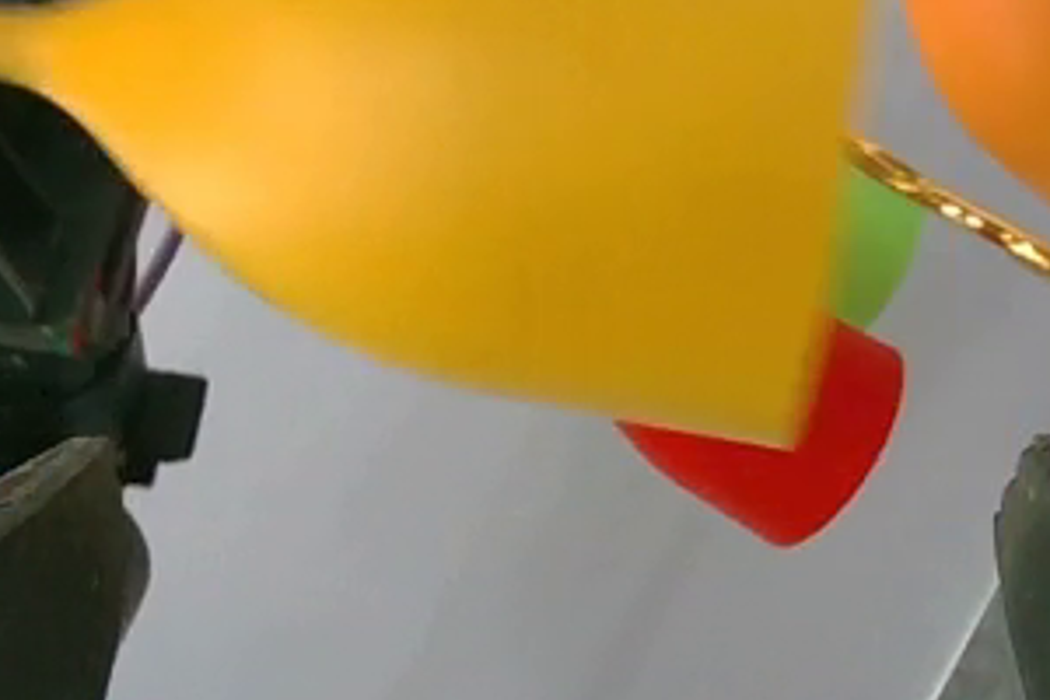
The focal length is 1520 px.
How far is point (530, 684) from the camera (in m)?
0.806
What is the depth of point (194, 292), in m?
0.763
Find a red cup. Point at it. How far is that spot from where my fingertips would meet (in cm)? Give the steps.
Where the fingertips would meet: pixel (560, 466), depth ≈ 15.0 cm
Red cup: pixel (785, 491), depth ≈ 51.3 cm
Forward = object depth - fingertip depth = 51.3 - 15.0 = 36.3 cm
Right of the fingertips ≈ 7.2 cm
Down from the fingertips ≈ 5.0 cm
Straight-line distance = sqrt(forward^2 + right^2 + down^2) = sqrt(36.3^2 + 7.2^2 + 5.0^2) = 37.3 cm
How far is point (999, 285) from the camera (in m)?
0.837
